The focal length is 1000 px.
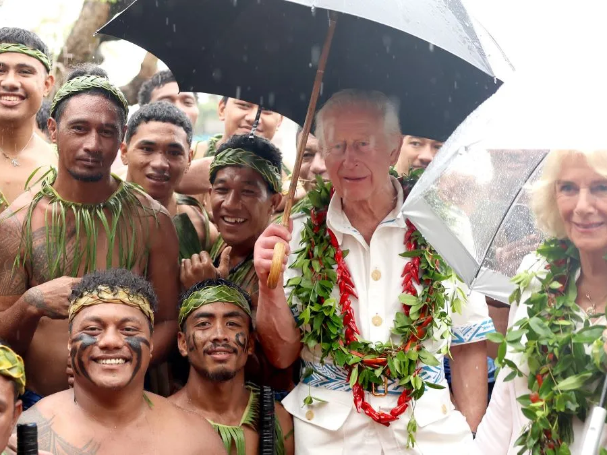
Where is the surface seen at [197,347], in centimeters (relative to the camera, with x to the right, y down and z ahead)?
(-47, 53, 445)

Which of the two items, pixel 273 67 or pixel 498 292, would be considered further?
pixel 273 67

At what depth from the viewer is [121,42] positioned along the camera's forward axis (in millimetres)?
9251

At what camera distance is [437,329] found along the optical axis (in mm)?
4346

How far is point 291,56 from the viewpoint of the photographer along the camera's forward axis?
4.85 metres

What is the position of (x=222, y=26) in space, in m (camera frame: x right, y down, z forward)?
(-0.39, -0.97, 4.84)

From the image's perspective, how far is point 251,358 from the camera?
4.76 metres

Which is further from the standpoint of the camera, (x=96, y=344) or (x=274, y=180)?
(x=274, y=180)

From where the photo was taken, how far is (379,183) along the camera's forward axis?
4.44m

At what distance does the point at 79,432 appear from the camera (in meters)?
3.95

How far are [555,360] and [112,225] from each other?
214 centimetres

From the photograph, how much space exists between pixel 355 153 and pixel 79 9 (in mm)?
5405

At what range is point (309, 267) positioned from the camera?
4.38 m

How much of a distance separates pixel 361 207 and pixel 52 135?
1924mm

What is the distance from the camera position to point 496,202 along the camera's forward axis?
3854 mm

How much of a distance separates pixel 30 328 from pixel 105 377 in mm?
638

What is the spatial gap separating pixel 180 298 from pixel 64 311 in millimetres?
600

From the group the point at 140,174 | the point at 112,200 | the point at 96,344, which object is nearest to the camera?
the point at 96,344

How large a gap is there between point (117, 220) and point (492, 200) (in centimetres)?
182

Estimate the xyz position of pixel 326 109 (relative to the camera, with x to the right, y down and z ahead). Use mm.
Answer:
(105, -533, 4538)

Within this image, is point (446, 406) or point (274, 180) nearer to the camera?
point (446, 406)

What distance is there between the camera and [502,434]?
155 inches

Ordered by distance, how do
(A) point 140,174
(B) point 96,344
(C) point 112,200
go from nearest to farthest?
(B) point 96,344, (C) point 112,200, (A) point 140,174
